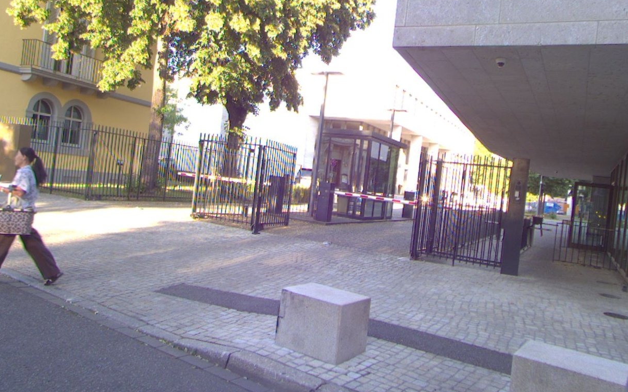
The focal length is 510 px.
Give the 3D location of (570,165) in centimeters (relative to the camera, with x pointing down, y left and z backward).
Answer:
(-114, -988, -1943)

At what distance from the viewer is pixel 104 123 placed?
2295 centimetres

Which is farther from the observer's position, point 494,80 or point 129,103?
point 129,103

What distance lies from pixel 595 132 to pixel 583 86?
4.57 metres

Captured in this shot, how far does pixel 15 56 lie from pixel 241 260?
15497 mm

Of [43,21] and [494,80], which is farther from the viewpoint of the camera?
[43,21]

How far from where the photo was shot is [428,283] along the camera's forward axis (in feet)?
25.8

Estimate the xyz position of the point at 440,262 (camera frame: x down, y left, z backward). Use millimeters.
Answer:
(1325, -2612, -10485)

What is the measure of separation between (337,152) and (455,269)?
32215mm

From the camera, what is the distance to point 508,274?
9.52 metres

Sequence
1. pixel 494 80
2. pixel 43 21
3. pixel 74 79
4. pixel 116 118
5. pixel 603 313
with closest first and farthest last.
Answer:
pixel 603 313 → pixel 494 80 → pixel 43 21 → pixel 74 79 → pixel 116 118

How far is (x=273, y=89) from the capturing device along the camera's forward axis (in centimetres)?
2636

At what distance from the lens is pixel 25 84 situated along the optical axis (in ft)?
63.6

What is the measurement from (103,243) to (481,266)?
7.16 m

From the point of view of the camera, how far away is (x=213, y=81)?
63.8 feet

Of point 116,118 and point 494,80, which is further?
point 116,118

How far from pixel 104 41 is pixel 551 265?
1554 centimetres

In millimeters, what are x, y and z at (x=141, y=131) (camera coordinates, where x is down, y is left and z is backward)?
(-3032, 8394, -24952)

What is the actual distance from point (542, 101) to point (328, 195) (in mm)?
7877

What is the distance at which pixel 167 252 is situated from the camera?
8.65 meters

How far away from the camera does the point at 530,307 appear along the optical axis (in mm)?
6817

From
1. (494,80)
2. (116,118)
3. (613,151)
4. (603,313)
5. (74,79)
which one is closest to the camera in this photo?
(603,313)

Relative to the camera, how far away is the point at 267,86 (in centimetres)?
2621
